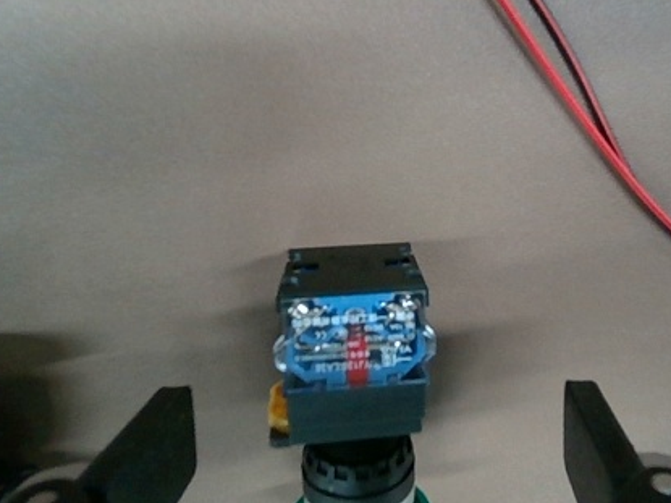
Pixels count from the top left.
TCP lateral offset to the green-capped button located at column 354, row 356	Left: 0.5 cm
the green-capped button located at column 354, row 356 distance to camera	14.6 cm
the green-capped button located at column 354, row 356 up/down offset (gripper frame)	Up: 1.8 cm
